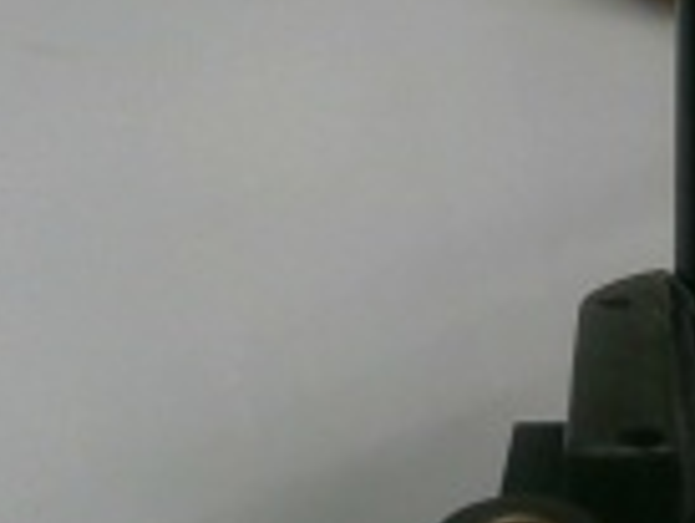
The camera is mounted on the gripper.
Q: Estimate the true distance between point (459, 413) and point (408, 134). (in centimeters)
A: 5.1 cm.
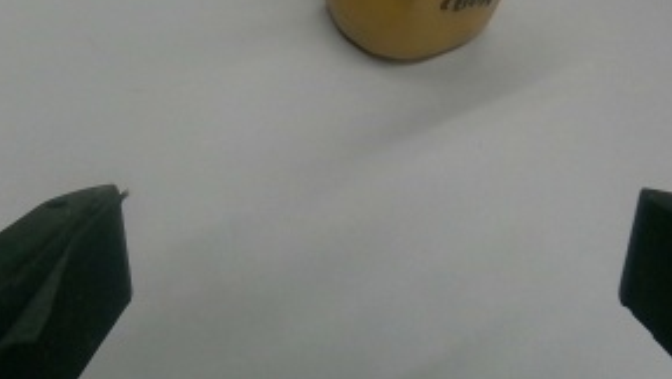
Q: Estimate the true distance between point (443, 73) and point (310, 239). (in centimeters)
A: 10.7 cm.
